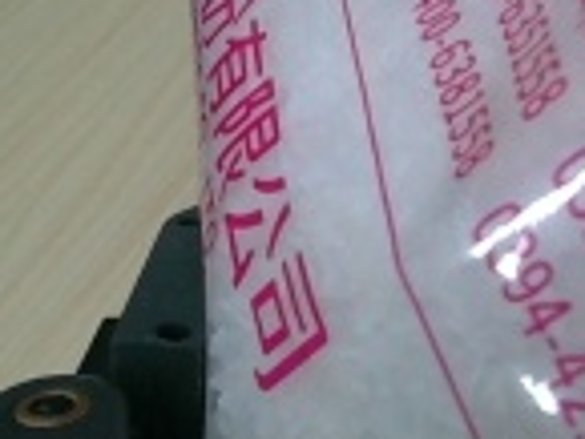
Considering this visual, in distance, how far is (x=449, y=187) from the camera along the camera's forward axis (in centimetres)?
7.6

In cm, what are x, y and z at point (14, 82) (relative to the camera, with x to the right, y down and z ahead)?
(-10.6, -5.2, 34.3)

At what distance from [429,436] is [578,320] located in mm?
14

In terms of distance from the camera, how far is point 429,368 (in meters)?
0.07

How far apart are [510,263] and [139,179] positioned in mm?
209

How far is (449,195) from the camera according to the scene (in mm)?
76

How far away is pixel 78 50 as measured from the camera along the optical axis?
13.10 inches

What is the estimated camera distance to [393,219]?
77 millimetres

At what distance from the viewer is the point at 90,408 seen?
2.95 inches

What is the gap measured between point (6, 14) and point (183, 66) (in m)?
0.13

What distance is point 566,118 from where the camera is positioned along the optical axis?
7.3cm

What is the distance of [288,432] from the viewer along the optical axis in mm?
73

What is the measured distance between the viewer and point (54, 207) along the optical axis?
0.927 feet

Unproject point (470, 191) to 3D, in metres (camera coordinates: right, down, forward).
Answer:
(0.015, -0.002, 0.075)

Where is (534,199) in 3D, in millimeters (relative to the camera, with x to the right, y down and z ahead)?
(20, -2, 71)
